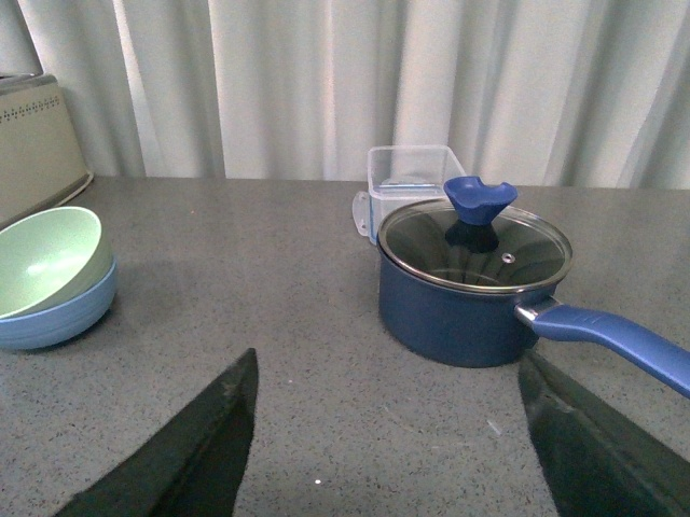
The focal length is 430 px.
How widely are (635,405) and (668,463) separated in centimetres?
32.5

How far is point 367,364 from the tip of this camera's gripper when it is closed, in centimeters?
27.1

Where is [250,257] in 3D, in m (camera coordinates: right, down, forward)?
(-0.115, -0.007, 0.523)

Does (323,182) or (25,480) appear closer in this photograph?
(25,480)

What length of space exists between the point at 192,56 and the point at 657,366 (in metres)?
0.721

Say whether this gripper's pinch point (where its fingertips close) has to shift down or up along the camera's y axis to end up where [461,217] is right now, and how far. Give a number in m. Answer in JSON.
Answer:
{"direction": "up", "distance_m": 0.061}

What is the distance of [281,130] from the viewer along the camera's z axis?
2.418ft

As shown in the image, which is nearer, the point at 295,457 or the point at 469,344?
the point at 295,457

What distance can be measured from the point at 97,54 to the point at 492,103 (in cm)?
63.5

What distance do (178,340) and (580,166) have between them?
0.712 meters

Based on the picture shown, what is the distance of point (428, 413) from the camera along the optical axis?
1.053 feet

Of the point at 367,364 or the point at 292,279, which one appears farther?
the point at 292,279

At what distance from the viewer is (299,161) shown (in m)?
0.766

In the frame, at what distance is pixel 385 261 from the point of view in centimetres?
35.2

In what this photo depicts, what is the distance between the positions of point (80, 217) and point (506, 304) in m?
0.392

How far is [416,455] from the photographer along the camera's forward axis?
0.291m

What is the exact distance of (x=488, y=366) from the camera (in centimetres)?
35.9

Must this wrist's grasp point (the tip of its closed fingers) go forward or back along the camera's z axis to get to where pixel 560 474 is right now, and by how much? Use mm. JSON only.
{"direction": "back", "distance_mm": 17}

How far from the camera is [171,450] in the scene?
0.222 feet

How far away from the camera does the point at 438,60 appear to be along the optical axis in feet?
2.089

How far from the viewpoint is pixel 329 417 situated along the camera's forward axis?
0.318 meters

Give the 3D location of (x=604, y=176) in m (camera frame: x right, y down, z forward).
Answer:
(0.445, -0.151, 0.732)

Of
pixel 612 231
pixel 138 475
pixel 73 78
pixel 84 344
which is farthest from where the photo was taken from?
pixel 73 78

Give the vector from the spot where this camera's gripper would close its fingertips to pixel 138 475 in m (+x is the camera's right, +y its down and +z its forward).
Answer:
(-0.038, 0.009, -0.038)

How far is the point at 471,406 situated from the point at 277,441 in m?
0.147

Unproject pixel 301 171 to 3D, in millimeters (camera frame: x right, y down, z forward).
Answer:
(-79, -166, 774)

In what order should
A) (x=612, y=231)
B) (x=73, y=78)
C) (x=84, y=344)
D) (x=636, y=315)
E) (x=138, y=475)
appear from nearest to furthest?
(x=138, y=475) < (x=84, y=344) < (x=636, y=315) < (x=612, y=231) < (x=73, y=78)
